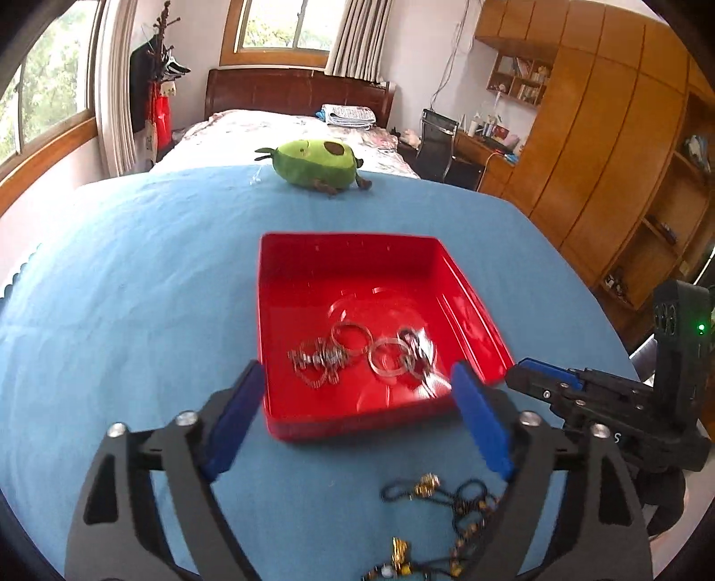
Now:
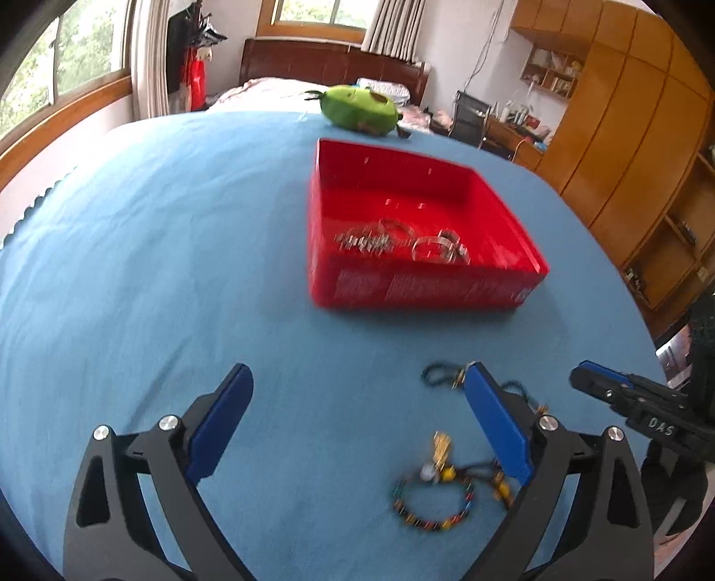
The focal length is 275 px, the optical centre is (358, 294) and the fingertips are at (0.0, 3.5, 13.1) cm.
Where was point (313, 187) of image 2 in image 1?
[260, 297]
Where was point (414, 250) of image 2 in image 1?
[371, 358]
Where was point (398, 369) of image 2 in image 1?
[356, 490]
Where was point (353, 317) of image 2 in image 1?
[310, 443]
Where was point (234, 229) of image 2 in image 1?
[190, 353]
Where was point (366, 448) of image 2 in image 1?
[332, 560]
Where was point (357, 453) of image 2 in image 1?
[325, 562]
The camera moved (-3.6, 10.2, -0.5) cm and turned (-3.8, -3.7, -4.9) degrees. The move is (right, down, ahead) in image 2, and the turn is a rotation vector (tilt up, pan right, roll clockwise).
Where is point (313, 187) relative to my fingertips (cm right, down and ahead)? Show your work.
Same point in image 1: (260, 297)
Lens distortion: too large to triangulate
Depth ≈ 26.8 cm
Right of the camera ≈ -4.6 cm
Down from the camera ≈ -11.1 cm
Offset = (right, down, depth) − fingertips = (-4.6, -11.1, 26.8) − (0.0, 3.5, 13.1) = (-4.6, -14.6, 13.7) cm
Is that point where the fingertips would close? no
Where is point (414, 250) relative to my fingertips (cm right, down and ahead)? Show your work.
Same point in image 1: (371, 358)
Lens distortion: small
Corrected for the turn = (371, 358) rotated by (3.8, 3.7, 4.9) degrees = (384, 341)
Disparity in y = 341 − 250 = 91 px
Pixels from centre = 341 − 294 = 47 px
Depth = (focal length × move down − pixels from centre × move ahead) / disparity = (275 × 10.2 − 47 × (-0.5)) / 91 = (2805 − (-23.5)) / 91 = 2828.5 / 91 = 31.1 cm
Right of the camera = (x − centre x) × depth / focal length = (414 − 358) × 31.1 / 275 = 6.3 cm
Down from the camera = (y − centre y) × depth / focal length = (250 − 294) × 31.1 / 275 = -5.0 cm
Offset = (right, down, depth) − fingertips = (6.3, -5.0, 31.1) − (0.0, 3.5, 13.1) = (6.3, -8.5, 18.0) cm
Is that point where the fingertips would close? no
